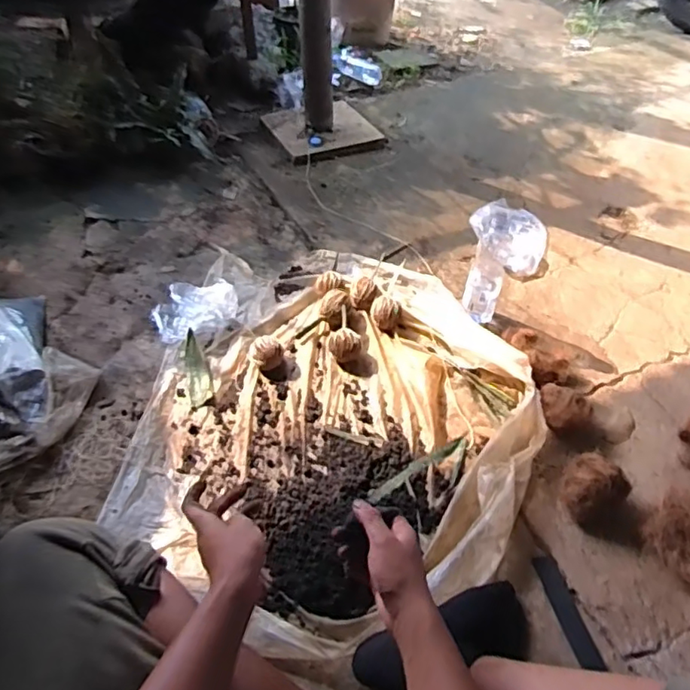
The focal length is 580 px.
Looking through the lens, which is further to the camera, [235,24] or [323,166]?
[235,24]

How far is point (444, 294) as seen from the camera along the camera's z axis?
1228mm

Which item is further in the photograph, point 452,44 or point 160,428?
point 452,44

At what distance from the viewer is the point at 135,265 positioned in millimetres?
1332

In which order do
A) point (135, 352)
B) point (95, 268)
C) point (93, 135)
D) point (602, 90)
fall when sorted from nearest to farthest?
point (135, 352) < point (95, 268) < point (93, 135) < point (602, 90)

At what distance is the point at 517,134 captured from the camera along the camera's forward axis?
5.912ft

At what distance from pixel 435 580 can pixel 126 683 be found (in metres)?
0.406

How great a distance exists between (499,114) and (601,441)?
1.285m

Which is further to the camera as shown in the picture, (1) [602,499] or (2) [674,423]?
(2) [674,423]

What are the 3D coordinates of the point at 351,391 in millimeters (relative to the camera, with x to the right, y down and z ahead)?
(12, 85, 1073)

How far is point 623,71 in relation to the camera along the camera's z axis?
2.189 m

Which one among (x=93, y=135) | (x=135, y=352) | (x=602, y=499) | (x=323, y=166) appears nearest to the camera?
(x=602, y=499)

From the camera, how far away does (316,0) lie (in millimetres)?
1510

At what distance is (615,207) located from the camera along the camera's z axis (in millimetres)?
1523

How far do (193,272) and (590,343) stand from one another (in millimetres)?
863

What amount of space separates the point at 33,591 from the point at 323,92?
4.888 feet

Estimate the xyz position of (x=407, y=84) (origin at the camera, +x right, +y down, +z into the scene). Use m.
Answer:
(0.225, -0.943, 2.107)

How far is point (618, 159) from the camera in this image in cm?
169.4

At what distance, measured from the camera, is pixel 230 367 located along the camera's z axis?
111.4cm

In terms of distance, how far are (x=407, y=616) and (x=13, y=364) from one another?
0.819m

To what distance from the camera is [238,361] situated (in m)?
1.124

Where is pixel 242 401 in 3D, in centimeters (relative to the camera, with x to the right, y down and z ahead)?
(-18.5, 10.3, 105.6)

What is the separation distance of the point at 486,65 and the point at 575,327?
4.899 ft
